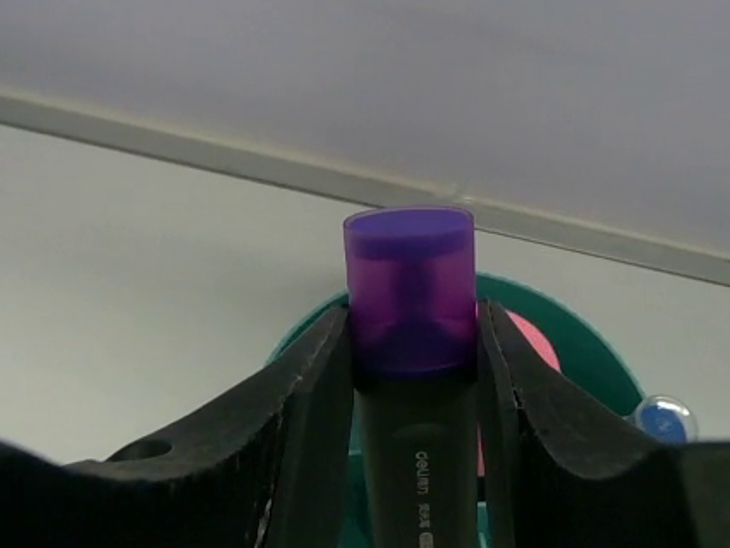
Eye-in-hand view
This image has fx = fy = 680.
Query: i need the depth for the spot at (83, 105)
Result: Depth: 18.7 in.
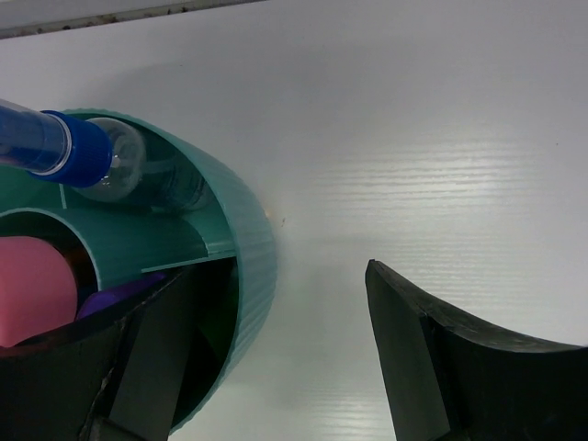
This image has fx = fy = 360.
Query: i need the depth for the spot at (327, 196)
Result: Depth: 9.2 in.
